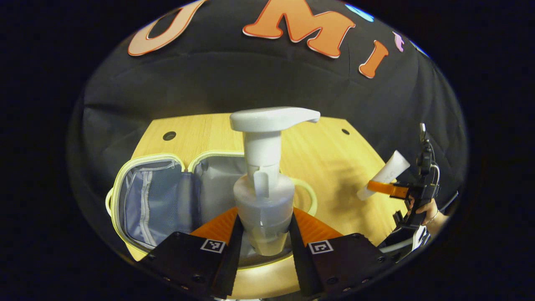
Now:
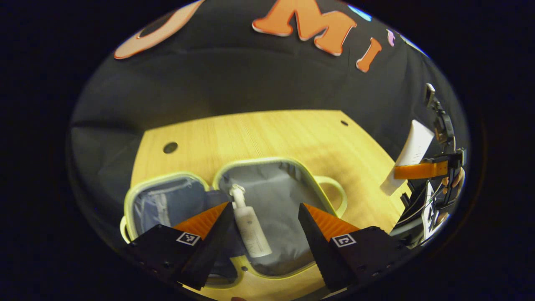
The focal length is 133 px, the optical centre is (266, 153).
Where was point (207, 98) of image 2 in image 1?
[208, 95]
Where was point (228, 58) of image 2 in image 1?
[229, 60]
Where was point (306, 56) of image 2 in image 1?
[300, 59]
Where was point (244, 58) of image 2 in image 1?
[243, 60]
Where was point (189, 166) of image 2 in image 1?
[180, 152]
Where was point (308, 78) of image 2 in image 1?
[306, 83]
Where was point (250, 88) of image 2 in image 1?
[247, 89]
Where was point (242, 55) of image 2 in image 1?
[241, 58]
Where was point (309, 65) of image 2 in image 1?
[307, 70]
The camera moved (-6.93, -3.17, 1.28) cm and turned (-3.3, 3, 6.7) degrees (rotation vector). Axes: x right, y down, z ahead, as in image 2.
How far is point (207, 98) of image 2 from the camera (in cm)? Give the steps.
Same point in image 1: (208, 95)
Lens distortion: too large to triangulate
Estimated depth ≈ 38.5 cm
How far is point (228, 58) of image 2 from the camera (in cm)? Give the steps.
Same point in image 1: (229, 60)
Lens distortion: too large to triangulate
Estimated depth ≈ 28.9 cm
